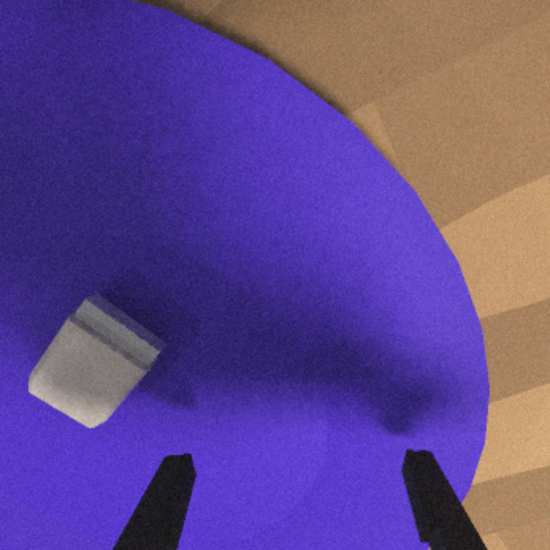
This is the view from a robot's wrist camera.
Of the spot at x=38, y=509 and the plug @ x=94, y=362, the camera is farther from the spot at x=38, y=509.
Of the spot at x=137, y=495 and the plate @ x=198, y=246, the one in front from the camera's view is the plate @ x=198, y=246.
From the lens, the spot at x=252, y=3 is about 10.6 cm away.
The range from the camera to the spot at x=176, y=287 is 12.7 cm.
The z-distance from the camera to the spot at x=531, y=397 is 12.7 cm.
